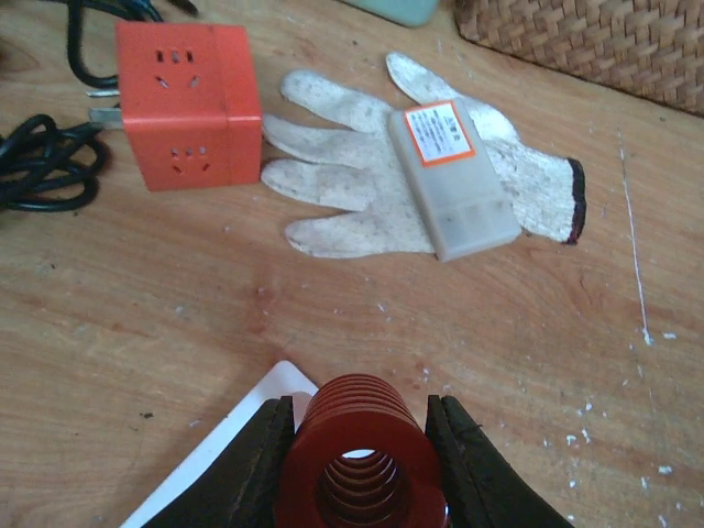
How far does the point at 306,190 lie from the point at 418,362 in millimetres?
114

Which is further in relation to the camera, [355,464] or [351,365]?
[351,365]

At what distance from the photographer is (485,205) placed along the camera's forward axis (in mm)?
247

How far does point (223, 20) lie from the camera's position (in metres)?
0.282

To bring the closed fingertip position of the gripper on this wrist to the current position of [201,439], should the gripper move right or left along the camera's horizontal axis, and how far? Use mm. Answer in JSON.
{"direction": "left", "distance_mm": 73}

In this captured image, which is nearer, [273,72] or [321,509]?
[321,509]

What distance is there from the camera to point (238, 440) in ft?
0.236

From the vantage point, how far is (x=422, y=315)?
0.798ft

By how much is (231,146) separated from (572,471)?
0.811ft

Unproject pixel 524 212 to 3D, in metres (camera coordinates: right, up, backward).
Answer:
(0.105, 0.036, -0.274)

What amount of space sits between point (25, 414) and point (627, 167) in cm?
40.5

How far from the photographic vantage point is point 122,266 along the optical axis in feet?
0.698

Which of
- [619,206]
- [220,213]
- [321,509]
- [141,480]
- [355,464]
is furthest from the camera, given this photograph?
[619,206]

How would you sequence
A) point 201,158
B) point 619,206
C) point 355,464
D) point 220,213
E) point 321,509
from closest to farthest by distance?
point 321,509 → point 355,464 → point 201,158 → point 220,213 → point 619,206

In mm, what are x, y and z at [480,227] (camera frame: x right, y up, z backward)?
(68, 24, -243)

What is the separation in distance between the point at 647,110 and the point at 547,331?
237 mm

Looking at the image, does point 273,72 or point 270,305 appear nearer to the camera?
point 270,305

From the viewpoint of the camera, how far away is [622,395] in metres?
0.256

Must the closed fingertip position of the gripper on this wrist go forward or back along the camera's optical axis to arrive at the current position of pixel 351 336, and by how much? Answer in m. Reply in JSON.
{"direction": "forward", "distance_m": 0.134}

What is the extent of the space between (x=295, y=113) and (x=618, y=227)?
23.8 centimetres

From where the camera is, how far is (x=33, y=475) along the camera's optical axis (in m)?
0.175

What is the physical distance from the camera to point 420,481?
0.277 feet

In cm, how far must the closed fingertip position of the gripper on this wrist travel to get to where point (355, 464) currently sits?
2.4

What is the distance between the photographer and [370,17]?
316mm

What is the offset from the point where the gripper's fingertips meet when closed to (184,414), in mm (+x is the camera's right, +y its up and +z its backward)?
(-82, -33, -101)

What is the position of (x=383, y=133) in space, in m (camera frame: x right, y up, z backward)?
(0.015, 0.086, -0.272)

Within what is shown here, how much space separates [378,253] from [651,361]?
190mm
